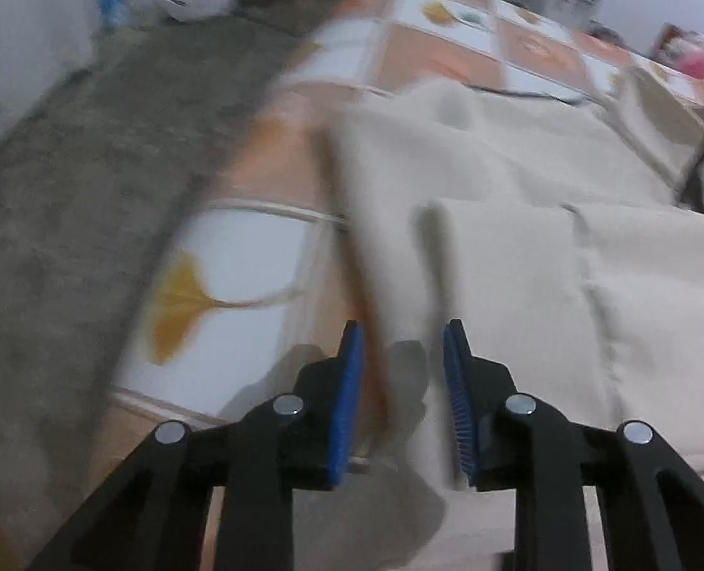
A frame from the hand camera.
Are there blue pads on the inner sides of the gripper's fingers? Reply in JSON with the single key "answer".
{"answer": "yes"}
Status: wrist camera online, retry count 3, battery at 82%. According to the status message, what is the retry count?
The retry count is 3.
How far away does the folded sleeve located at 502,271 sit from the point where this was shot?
14.3 cm
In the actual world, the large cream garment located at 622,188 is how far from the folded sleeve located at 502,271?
13.7 cm
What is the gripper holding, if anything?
Nothing, it's open
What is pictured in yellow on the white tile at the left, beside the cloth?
A ginkgo leaf
